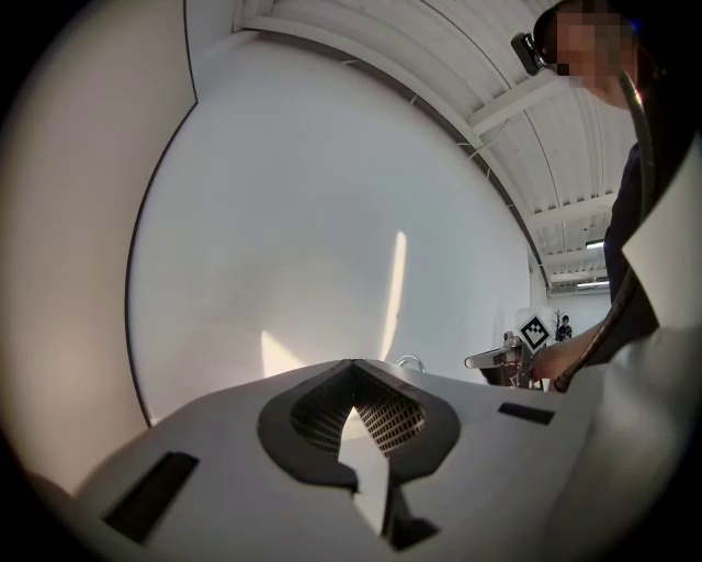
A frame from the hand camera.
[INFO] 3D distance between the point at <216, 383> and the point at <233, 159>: 67 centimeters
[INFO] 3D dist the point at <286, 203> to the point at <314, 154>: 25 centimeters
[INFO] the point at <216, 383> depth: 33 centimeters
